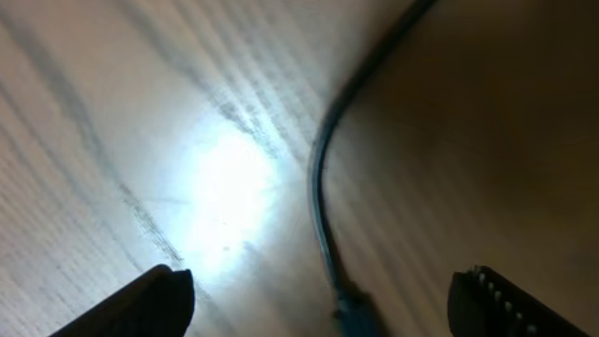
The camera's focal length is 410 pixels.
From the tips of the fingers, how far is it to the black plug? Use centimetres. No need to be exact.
9 centimetres
